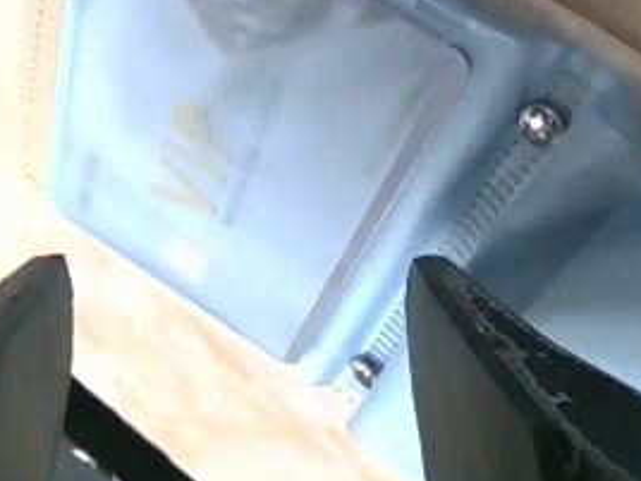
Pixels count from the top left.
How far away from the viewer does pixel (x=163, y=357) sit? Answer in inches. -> approximately 9.4 in
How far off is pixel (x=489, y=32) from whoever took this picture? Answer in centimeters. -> approximately 12.1 cm
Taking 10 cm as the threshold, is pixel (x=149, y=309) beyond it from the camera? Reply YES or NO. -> YES
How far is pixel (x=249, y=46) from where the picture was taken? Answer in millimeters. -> approximately 141 mm
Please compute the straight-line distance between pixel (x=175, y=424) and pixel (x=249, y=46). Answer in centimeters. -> approximately 13.9 cm
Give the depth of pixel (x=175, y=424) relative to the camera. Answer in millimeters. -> approximately 258 mm
